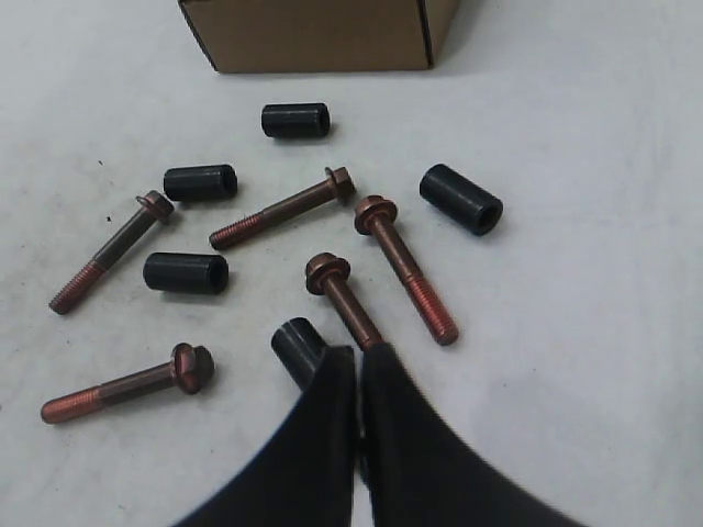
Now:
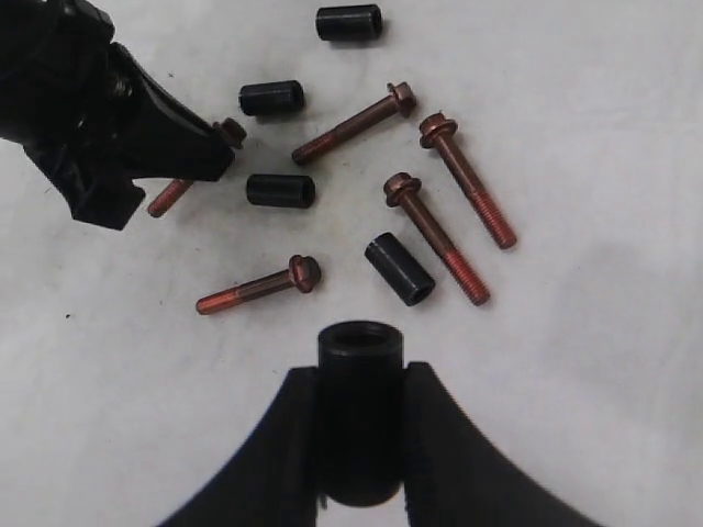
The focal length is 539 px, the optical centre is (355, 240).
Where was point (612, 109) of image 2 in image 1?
[565, 204]
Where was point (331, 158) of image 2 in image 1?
[254, 245]
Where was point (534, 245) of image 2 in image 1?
[477, 342]
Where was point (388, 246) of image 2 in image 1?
[298, 332]
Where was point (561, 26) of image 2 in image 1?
[509, 132]
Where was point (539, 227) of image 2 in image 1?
[488, 324]
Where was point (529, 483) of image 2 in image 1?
on the gripper
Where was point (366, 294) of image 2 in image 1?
[267, 401]
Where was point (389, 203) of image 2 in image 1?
[310, 288]
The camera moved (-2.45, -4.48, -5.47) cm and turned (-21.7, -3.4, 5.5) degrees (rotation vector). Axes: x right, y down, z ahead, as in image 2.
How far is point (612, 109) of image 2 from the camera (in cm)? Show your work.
Match in image 1: (565, 204)
Lens distortion: small
With the camera's turn undone = (565, 204) rotated by (21.7, 3.4, -5.5) degrees = (614, -47)
Shift in y = -47 - 109 = -156 px
Pixels from centre = -47 - 240 = -287 px
Depth = (focal length * move down - pixels from centre * move ahead) / shift = (539 * (-4.48) - (-287) * (-5.47)) / (-156) = (-2414.72 - 1569.89) / (-156) = -3984.61 / (-156) = 25.5 cm
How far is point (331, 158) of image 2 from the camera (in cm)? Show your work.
Match in image 1: (254, 245)
Lens distortion: small
With the camera's turn undone = (254, 245) rotated by (21.7, 3.4, -5.5) degrees = (272, 42)
Shift in y = 42 - 158 = -116 px
Pixels from centre = 42 - 240 = -198 px
Depth = (focal length * move down - pixels from centre * move ahead) / shift = (539 * (-4.48) - (-198) * (-5.47)) / (-116) = (-2414.72 - 1083.06) / (-116) = -3497.78 / (-116) = 30.2 cm
